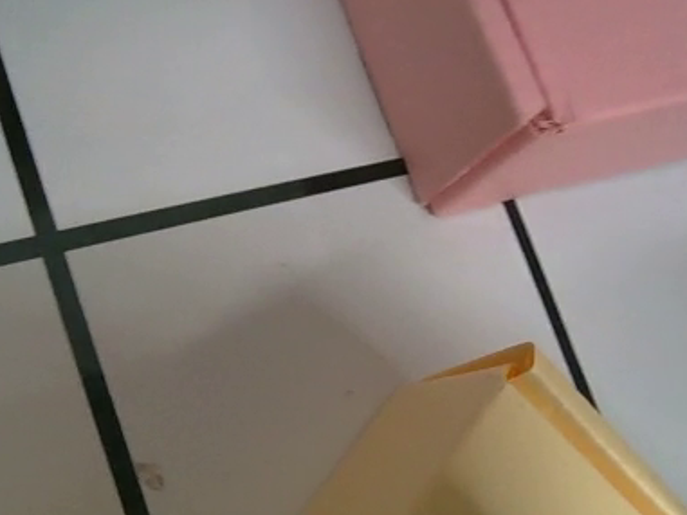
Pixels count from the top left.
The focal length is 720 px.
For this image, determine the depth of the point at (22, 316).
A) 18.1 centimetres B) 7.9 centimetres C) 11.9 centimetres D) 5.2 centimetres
C)
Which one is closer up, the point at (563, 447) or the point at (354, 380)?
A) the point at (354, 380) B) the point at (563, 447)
B)
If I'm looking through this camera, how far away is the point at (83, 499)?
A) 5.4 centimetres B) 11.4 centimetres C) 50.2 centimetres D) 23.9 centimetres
B)
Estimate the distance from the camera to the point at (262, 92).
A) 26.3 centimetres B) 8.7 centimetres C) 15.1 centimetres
C)
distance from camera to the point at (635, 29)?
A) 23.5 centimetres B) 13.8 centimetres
B)
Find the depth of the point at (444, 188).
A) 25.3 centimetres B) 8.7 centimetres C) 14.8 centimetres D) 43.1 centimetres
C)
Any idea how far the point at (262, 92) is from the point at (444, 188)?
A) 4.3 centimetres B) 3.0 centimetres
A)
